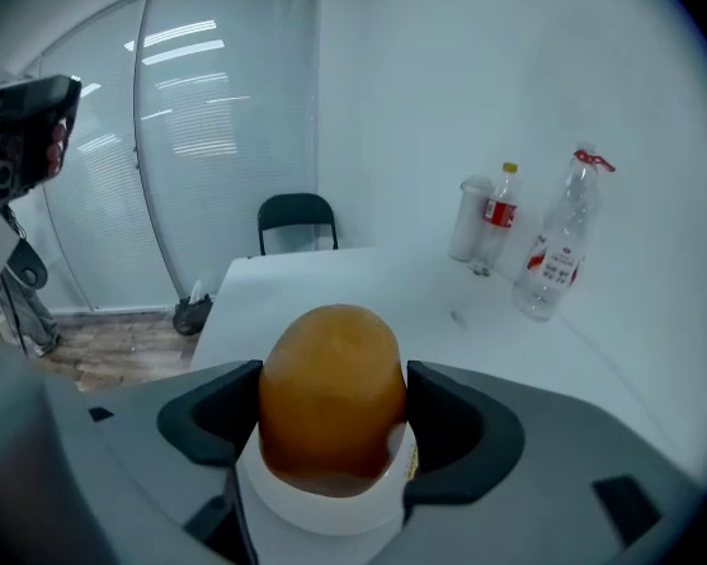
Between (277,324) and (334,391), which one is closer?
(334,391)

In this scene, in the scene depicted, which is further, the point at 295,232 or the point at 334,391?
the point at 295,232

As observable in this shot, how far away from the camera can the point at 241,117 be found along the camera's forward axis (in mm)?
768

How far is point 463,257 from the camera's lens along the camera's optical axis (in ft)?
1.530

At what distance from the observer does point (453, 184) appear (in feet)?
1.588

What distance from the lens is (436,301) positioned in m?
0.333

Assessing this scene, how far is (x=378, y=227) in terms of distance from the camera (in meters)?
1.076

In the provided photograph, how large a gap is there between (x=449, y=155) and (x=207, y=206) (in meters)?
1.327

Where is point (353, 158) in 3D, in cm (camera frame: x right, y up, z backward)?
(1.0, 80.0, -109.1)

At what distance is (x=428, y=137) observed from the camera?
1.709ft

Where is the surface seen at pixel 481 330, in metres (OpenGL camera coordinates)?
(0.204, -0.079, -0.276)

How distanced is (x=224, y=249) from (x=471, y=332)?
143.0 centimetres

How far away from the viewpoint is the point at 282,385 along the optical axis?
0.065m

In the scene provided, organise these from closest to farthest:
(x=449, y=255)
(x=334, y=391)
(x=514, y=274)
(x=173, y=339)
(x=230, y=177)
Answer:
1. (x=334, y=391)
2. (x=514, y=274)
3. (x=449, y=255)
4. (x=230, y=177)
5. (x=173, y=339)

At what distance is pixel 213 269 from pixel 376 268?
1343 mm

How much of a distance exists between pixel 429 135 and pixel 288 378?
0.738m

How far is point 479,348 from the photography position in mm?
248
